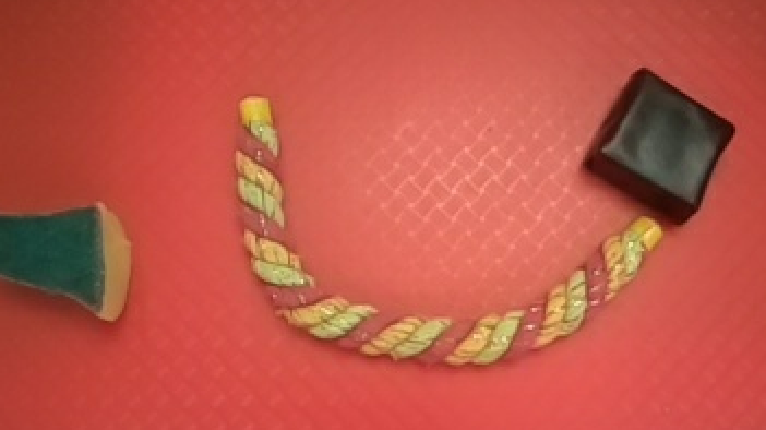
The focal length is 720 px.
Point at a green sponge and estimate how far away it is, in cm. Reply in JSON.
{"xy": [57, 260], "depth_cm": 26.8}
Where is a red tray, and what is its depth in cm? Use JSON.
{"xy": [407, 398], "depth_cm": 28.4}
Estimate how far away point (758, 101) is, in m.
0.298
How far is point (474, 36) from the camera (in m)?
0.299
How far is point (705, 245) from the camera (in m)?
0.291
